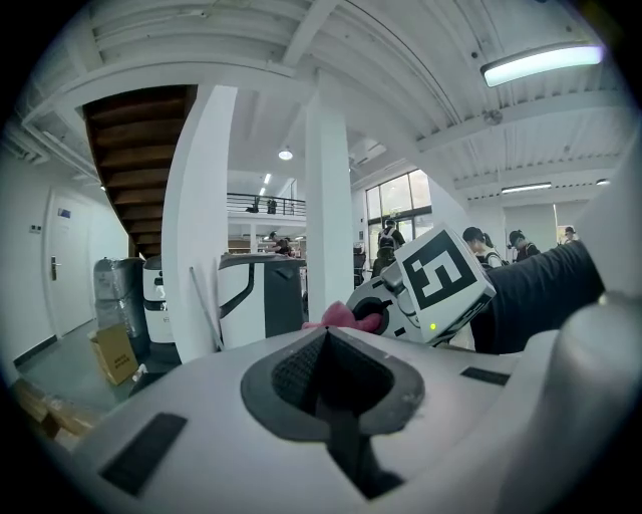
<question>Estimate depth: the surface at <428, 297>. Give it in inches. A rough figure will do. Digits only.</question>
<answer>4</answer>
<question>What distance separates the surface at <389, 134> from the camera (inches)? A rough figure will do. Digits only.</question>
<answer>56</answer>
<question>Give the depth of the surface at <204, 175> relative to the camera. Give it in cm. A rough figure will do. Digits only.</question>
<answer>104</answer>
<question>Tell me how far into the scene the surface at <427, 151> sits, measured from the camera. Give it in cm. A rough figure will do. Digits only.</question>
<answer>161</answer>
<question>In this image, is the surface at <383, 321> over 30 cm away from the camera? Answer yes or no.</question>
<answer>No.</answer>
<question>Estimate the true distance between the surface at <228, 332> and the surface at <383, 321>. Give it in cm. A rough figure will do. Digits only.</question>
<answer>131</answer>
